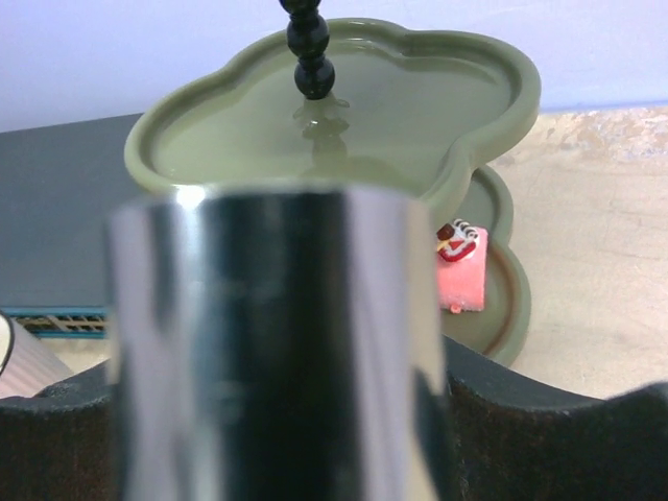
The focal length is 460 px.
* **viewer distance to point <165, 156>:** 27.4 centimetres
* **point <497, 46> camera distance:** 28.3 centimetres
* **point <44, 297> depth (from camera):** 34.4 centimetres
